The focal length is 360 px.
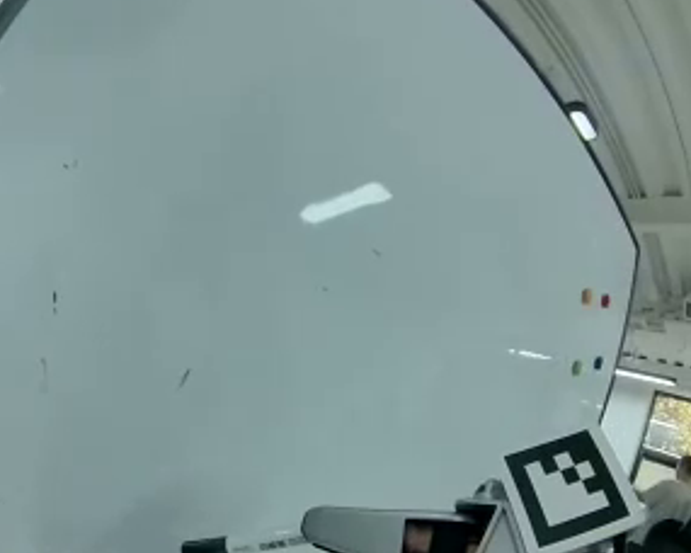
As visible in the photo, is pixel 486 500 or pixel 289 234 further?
pixel 289 234

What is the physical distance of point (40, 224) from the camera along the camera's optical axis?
0.721ft

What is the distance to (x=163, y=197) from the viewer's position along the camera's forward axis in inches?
10.82

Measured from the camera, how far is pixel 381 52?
0.42m

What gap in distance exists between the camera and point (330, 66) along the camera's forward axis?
1.230 feet

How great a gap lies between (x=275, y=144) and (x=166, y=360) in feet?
0.70

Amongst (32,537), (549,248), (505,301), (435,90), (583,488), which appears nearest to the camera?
(583,488)

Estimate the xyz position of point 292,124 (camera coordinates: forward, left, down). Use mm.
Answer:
(344, 45, -142)

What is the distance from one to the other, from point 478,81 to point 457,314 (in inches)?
12.89

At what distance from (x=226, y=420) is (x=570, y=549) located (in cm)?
26.5

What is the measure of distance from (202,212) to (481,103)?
0.42 meters

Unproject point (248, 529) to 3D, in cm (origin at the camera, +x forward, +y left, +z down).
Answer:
(29.0, 8.8, 24.5)

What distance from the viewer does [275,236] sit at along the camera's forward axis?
12.86 inches

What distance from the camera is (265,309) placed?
0.32m

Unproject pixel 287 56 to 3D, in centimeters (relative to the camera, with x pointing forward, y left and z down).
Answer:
(34.8, 4.7, -21.4)

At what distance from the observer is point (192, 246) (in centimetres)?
28.5

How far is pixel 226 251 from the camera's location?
30.1 centimetres

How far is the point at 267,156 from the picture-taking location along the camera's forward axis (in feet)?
1.08

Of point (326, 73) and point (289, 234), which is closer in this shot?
point (289, 234)

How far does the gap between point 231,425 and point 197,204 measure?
0.630 feet

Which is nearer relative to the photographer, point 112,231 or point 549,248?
point 112,231

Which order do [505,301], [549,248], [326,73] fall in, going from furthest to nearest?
1. [549,248]
2. [505,301]
3. [326,73]

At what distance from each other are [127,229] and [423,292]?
0.31 metres
